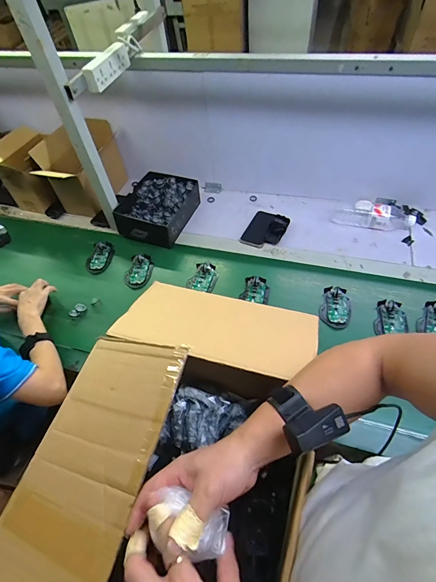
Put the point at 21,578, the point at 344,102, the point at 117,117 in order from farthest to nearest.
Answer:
the point at 117,117 → the point at 344,102 → the point at 21,578

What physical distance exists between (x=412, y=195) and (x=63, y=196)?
107.8 centimetres

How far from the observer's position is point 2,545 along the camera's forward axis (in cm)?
38.4

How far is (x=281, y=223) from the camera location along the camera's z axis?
969 millimetres

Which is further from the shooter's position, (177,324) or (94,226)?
(94,226)

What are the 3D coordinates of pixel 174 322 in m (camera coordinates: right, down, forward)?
(-0.076, 0.055, 0.577)

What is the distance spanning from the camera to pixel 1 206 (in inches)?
46.99

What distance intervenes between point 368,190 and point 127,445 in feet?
3.114

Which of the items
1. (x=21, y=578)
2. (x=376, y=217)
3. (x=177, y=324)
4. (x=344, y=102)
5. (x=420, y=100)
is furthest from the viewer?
(x=376, y=217)

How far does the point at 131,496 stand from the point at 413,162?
39.00 inches

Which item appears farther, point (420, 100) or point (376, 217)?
point (376, 217)

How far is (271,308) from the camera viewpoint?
2.037 ft

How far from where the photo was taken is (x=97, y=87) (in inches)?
30.42

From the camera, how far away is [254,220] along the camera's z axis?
1.014 metres

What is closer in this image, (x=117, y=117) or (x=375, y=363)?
(x=375, y=363)

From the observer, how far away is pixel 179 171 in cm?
116.3

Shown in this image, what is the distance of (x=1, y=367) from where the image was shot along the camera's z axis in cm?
63.2

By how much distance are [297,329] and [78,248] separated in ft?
2.450

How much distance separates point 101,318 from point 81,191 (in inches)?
17.14

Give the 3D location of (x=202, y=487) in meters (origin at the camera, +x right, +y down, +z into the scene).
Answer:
(-0.016, 0.206, 0.342)

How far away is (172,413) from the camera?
0.550 metres

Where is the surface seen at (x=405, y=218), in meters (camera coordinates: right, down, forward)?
(0.532, -0.204, 0.926)

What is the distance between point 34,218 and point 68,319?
0.478 metres
